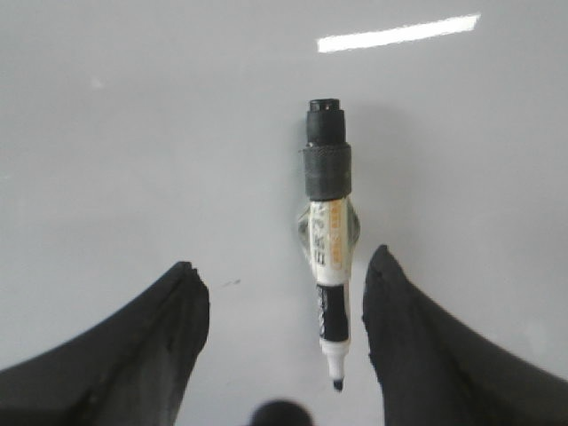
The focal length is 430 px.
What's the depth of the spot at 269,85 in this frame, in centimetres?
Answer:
19.3
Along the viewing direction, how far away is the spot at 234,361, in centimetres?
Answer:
23.6
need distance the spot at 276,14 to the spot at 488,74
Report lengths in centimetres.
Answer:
9.5
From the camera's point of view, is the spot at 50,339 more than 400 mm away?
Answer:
no
